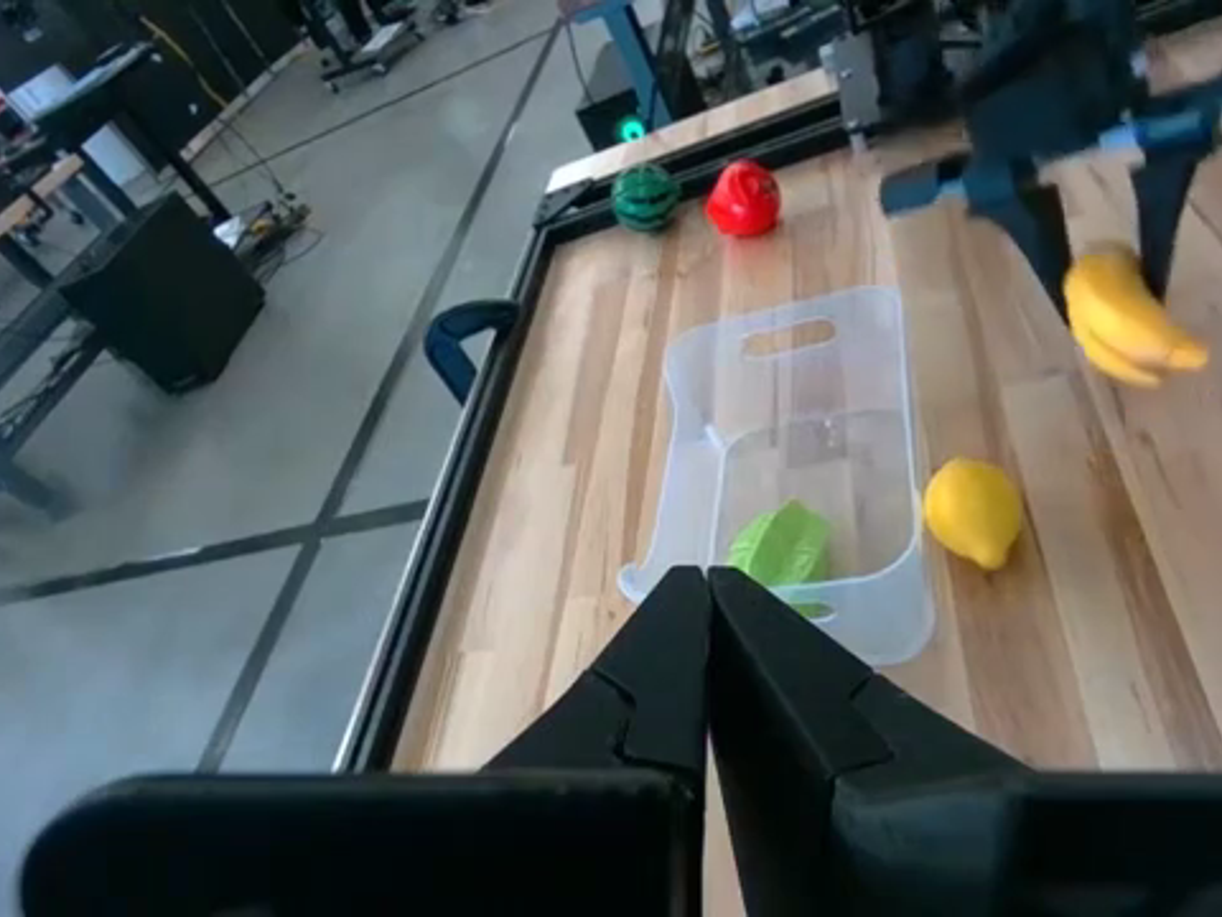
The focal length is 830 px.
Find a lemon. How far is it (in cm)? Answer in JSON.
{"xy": [973, 497], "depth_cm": 39.3}
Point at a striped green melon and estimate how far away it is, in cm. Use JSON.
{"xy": [645, 187], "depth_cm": 75.6}
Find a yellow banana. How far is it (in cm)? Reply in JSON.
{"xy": [1131, 340], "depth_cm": 33.6}
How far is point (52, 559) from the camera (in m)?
2.87
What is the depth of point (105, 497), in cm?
302.3
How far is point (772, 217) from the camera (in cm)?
69.4
